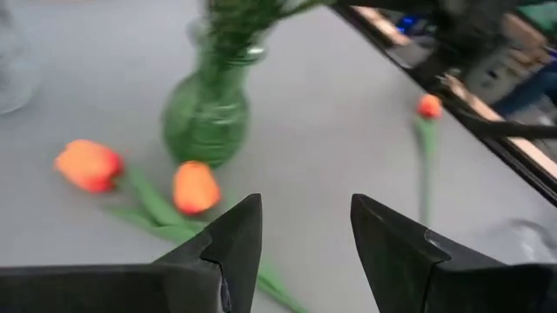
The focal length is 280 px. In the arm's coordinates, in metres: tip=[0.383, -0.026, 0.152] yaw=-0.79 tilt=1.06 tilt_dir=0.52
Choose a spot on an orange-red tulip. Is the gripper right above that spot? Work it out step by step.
Orange-red tulip: pixel (88, 163)
Spot straight below the gripper: (212, 293)
Offset right in the image ≈ -0.113 m
Offset up in the image ≈ 0.077 m
Image right, in the arm's axes = (cos(yaw), sin(yaw)) = (cos(-0.79), sin(-0.79)) = (0.704, -0.710)
Image up, in the arm's axes = (-sin(yaw), cos(yaw)) = (0.710, 0.704)
Move = offset right × image right + offset up × image up = -0.113 × (0.704, -0.710) + 0.077 × (0.710, 0.704) = (-0.025, 0.134) m
Goal = tip + move = (0.383, -0.026) + (-0.025, 0.134) = (0.358, 0.108) m
Distance to move = √((-0.025)² + 0.134²) = 0.136 m
Lined up (within 0.02 m)? 0.136 ≥ 0.02, so no
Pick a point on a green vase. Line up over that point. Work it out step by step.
Green vase: pixel (205, 116)
Spot straight below the gripper: (212, 293)
Offset right in the image ≈ -0.040 m
Offset up in the image ≈ 0.106 m
Image right, in the arm's axes = (cos(yaw), sin(yaw)) = (cos(-0.79), sin(-0.79)) = (0.704, -0.710)
Image up, in the arm's axes = (-sin(yaw), cos(yaw)) = (0.710, 0.704)
Move = offset right × image right + offset up × image up = -0.040 × (0.704, -0.710) + 0.106 × (0.710, 0.704) = (0.047, 0.103) m
Goal = tip + move = (0.383, -0.026) + (0.047, 0.103) = (0.430, 0.077) m
Distance to move = √(0.047² + 0.103²) = 0.113 m
Lined up before moving (within 0.02 m)? 0.113 ≥ 0.02, so no
